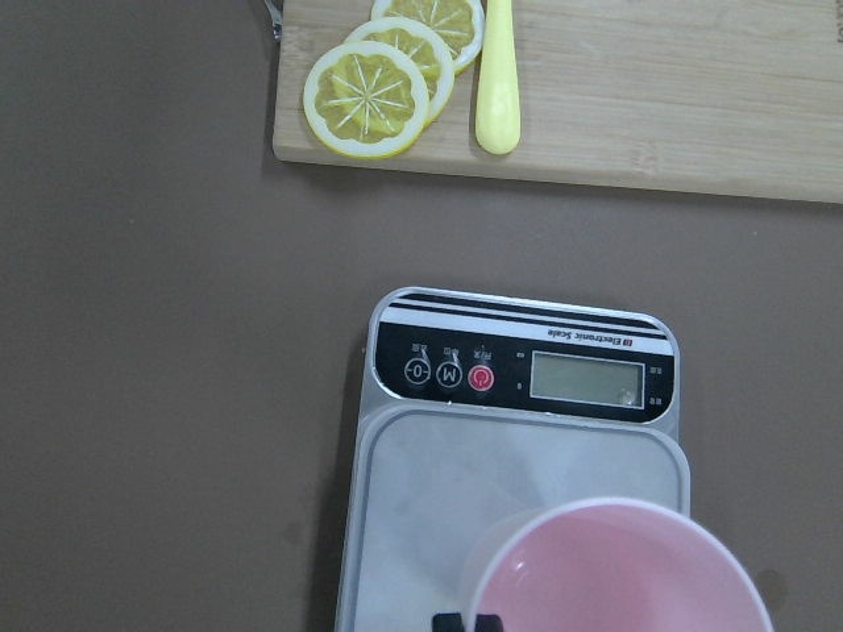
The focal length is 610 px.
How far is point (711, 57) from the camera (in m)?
0.33
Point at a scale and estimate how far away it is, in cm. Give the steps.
Location: (507, 407)
Edges: (354, 456), (689, 494)
Size in pixels = √((689 − 354)² + (494 − 456)²) = 337 px
Physical size ≈ 14.4 cm
Distance from the camera = focal length × physical size ÷ size in pixels = 610 × 14.4 ÷ 337 = 26.1 cm
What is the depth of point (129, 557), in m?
0.27
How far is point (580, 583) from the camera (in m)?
0.23
